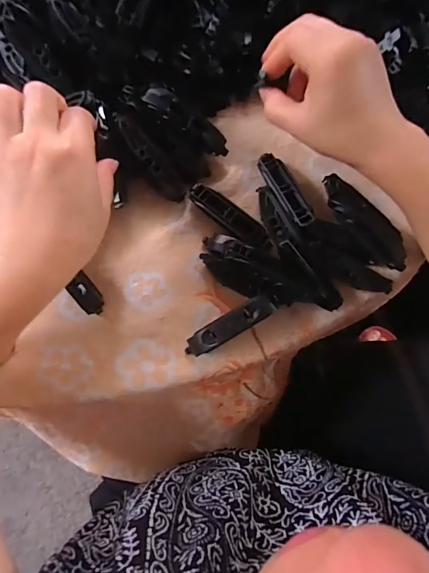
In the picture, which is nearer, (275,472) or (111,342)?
(111,342)

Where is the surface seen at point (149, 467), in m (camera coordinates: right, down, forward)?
(-0.069, 0.191, 0.396)

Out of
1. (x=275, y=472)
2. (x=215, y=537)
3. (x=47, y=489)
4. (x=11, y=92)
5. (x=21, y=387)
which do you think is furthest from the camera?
(x=47, y=489)

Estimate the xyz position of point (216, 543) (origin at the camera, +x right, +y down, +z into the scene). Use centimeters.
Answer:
(0.1, 17.1, 25.1)

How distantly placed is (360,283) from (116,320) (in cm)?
20.5

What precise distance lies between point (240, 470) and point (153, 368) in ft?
0.386

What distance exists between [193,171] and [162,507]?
0.268 m

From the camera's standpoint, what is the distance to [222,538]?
0.841ft

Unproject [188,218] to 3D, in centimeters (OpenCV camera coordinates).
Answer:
(-2.3, -5.8, 32.3)

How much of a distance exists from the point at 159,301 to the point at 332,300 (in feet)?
0.470

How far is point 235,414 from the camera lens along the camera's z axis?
0.375 m

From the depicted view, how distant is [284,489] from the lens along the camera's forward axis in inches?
12.49

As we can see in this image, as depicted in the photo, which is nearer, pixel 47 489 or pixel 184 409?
pixel 184 409

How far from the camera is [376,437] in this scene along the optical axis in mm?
672

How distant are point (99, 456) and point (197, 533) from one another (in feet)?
0.575

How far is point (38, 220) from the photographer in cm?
21.5

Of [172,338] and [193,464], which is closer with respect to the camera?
[172,338]

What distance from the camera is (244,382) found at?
14.03 inches

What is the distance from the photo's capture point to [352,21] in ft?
1.007

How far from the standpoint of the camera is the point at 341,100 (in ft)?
0.842

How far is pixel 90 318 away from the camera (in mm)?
304

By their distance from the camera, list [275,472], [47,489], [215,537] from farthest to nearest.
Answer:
[47,489] > [275,472] > [215,537]

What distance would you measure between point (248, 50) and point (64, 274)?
0.807 ft
